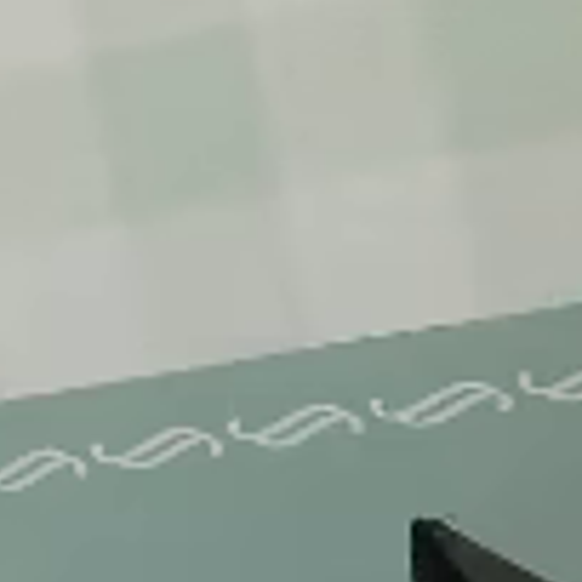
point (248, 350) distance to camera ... 331mm
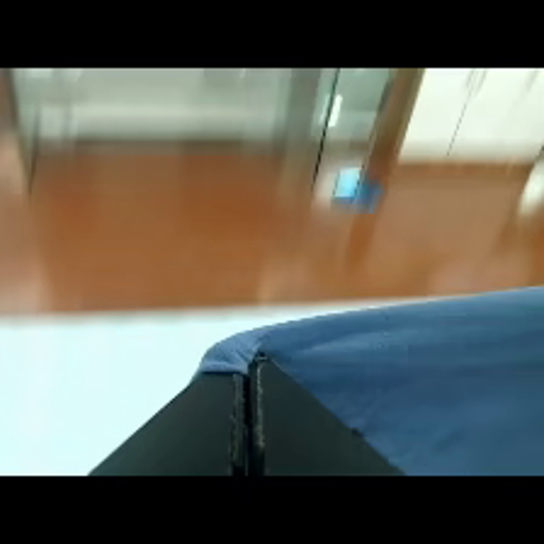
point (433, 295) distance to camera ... 1056mm
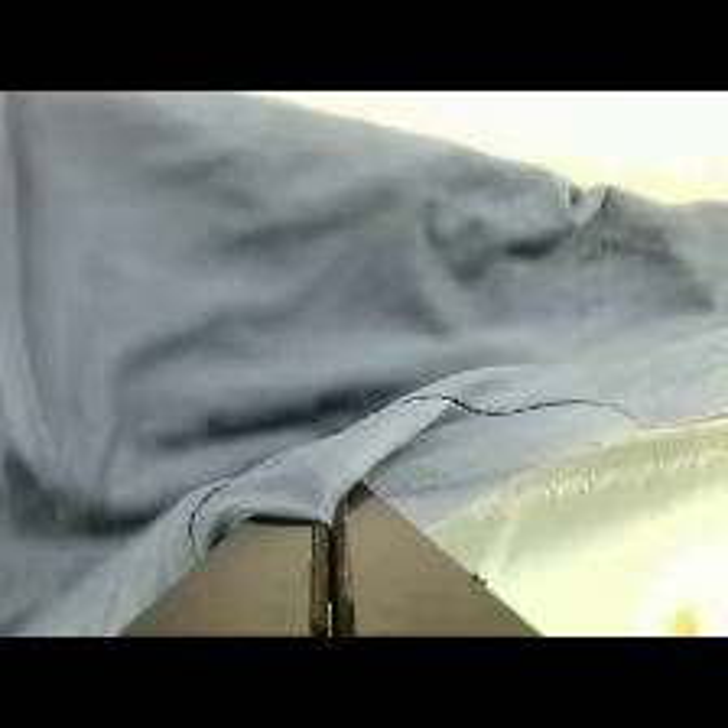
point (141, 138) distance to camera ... 283mm
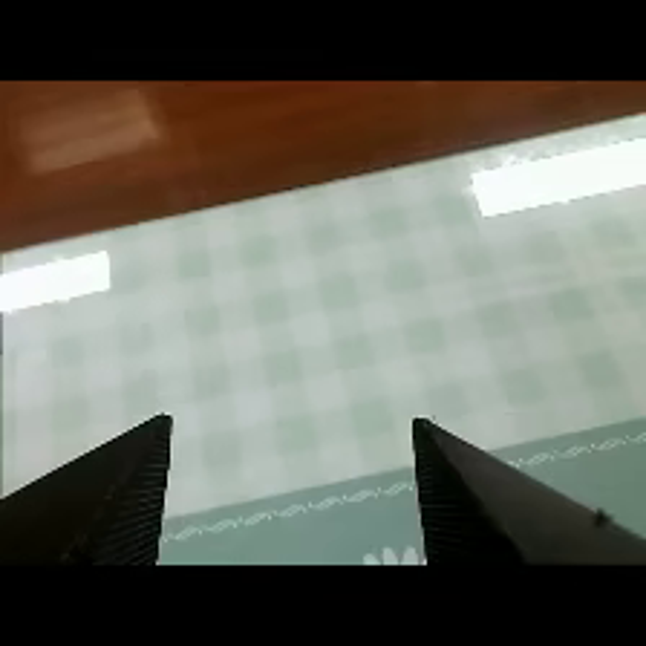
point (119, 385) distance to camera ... 745mm
